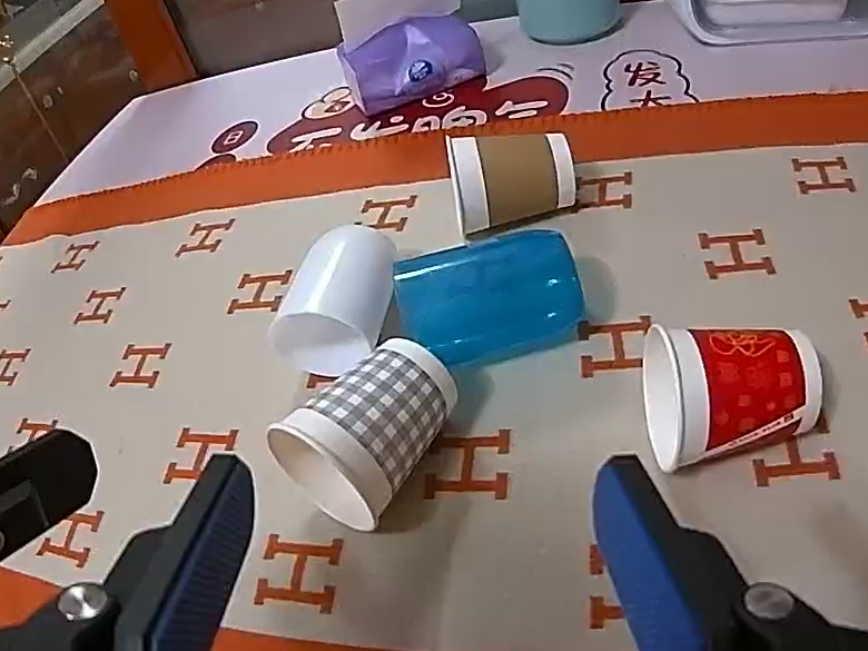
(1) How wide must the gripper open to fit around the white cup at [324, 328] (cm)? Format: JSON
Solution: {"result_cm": 6.2}
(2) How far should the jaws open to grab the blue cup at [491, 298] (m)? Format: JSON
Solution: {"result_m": 0.067}
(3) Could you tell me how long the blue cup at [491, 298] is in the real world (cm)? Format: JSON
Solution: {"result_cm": 10.0}
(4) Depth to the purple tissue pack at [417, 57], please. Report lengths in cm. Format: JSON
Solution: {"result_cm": 64.3}
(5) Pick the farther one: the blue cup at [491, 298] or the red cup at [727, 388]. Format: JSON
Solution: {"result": "blue cup"}
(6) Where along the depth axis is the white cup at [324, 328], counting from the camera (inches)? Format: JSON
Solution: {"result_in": 15.6}
